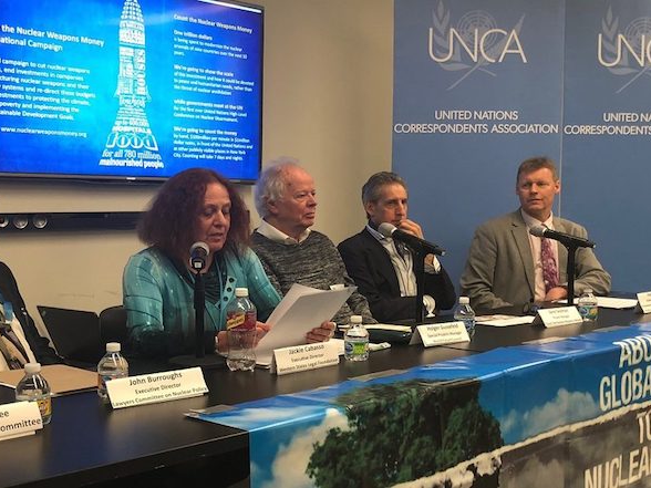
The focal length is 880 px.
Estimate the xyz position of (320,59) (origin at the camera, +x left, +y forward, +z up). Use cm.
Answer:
(3, 467, 98)

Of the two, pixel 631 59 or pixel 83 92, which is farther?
pixel 631 59

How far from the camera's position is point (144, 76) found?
3738mm

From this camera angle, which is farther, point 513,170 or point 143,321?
point 513,170

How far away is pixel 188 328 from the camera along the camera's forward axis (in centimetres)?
249

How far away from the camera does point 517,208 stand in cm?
446

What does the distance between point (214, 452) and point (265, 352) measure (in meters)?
0.73

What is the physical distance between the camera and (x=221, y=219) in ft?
8.51

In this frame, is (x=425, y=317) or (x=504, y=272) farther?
(x=504, y=272)

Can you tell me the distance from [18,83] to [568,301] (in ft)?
7.14

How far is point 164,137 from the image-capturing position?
151 inches

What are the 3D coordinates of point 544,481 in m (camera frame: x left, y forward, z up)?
(-0.52, 2.14, -0.57)

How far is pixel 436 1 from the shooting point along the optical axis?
4.46 metres

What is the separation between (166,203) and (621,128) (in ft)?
9.38

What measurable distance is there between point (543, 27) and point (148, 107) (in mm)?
2070

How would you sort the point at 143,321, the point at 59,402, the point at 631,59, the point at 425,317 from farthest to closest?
the point at 631,59, the point at 425,317, the point at 143,321, the point at 59,402

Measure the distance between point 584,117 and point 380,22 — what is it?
125 centimetres

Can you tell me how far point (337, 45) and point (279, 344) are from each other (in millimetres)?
2892

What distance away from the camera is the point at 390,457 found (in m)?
1.74

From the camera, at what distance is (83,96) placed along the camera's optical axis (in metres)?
3.50

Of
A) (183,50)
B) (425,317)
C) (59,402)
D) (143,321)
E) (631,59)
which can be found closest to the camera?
(59,402)

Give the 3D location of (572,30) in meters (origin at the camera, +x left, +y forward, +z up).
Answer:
(-1.28, 4.59, 1.10)

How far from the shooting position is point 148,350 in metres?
2.29
